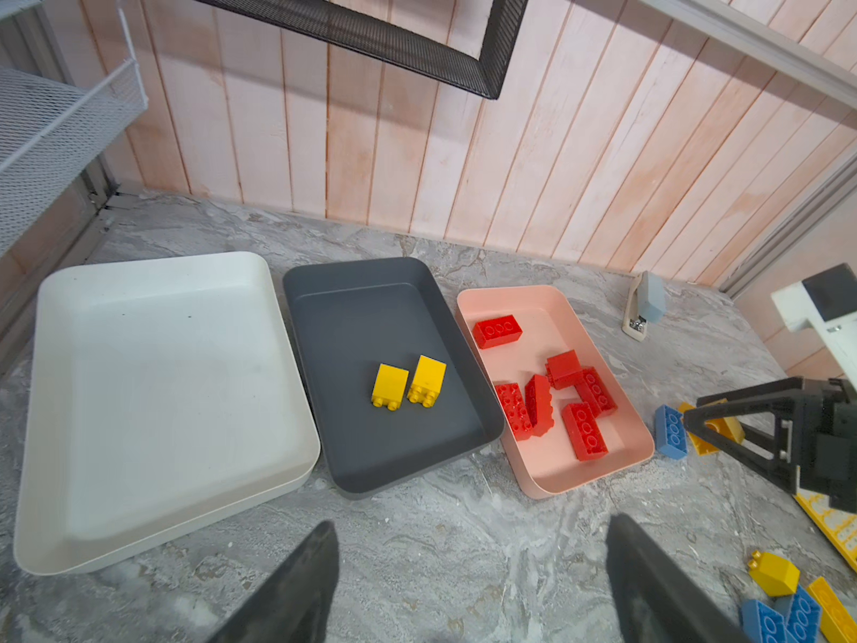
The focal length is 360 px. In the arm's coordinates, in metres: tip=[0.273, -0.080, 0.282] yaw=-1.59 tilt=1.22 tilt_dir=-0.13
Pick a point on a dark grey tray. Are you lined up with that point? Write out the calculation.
Dark grey tray: pixel (370, 313)
Going straight down, the gripper lands at: (373, 640)
Offset right in the picture ~ -0.059 m
Offset up in the picture ~ 0.316 m
Picture right, in the arm's axes = (cos(yaw), sin(yaw)) = (cos(-1.59), sin(-1.59)) = (-0.019, -1.000)
Picture up, in the arm's axes = (-sin(yaw), cos(yaw)) = (1.000, -0.019)
Move = offset right * picture right + offset up * picture up = -0.059 * (-0.019, -1.000) + 0.316 * (1.000, -0.019) = (0.317, 0.053) m
Target = tip + move = (0.273, -0.080) + (0.317, 0.053) = (0.590, -0.027) m
Distance to move = sqrt(0.317**2 + 0.053**2) = 0.321 m
Lined up (within 0.02 m)? 0.321 >= 0.02, so no
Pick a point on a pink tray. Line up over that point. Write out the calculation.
Pink tray: pixel (549, 470)
Going straight down, the gripper lands at: (373, 640)
Offset right in the picture ~ 0.175 m
Offset up in the picture ~ 0.146 m
Picture right, in the arm's axes = (cos(yaw), sin(yaw)) = (cos(-1.59), sin(-1.59)) = (-0.019, -1.000)
Picture up, in the arm's axes = (-sin(yaw), cos(yaw)) = (1.000, -0.019)
Move = offset right * picture right + offset up * picture up = 0.175 * (-0.019, -1.000) + 0.146 * (1.000, -0.019) = (0.143, -0.178) m
Target = tip + move = (0.273, -0.080) + (0.143, -0.178) = (0.416, -0.258) m
Distance to move = sqrt(0.143**2 + (-0.178)**2) = 0.228 m
Lined up already (within 0.02 m)? 0.228 >= 0.02, so no
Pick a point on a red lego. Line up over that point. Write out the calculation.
Red lego: pixel (581, 425)
Going straight down, the gripper lands at: (373, 640)
Offset right in the picture ~ 0.219 m
Offset up in the picture ~ 0.197 m
Picture right, in the arm's axes = (cos(yaw), sin(yaw)) = (cos(-1.59), sin(-1.59)) = (-0.019, -1.000)
Picture up, in the arm's axes = (-sin(yaw), cos(yaw)) = (1.000, -0.019)
Move = offset right * picture right + offset up * picture up = 0.219 * (-0.019, -1.000) + 0.197 * (1.000, -0.019) = (0.193, -0.223) m
Target = tip + move = (0.273, -0.080) + (0.193, -0.223) = (0.466, -0.303) m
Distance to move = sqrt(0.193**2 + (-0.223)**2) = 0.295 m
Lined up already (within 0.02 m)? 0.295 >= 0.02, so no
